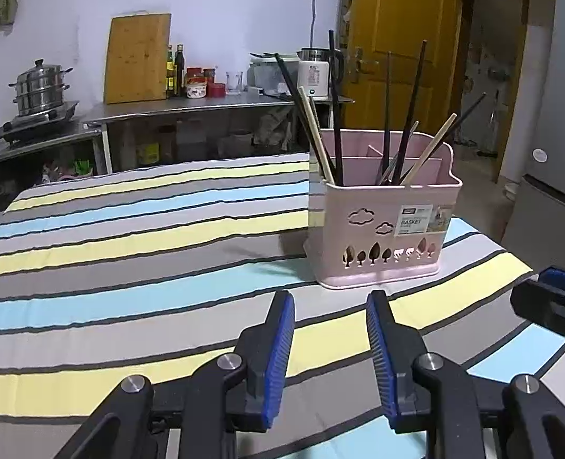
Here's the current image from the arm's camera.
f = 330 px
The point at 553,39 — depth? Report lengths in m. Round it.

I'd say 0.66 m.

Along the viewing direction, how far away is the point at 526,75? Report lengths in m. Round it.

I'd say 2.01 m.

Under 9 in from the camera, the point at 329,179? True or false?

false

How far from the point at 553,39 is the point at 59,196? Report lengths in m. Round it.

My estimate is 1.45 m.

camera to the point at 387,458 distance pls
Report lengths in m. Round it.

Estimated at 0.17 m.

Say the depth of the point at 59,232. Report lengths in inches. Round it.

The depth is 16 in.

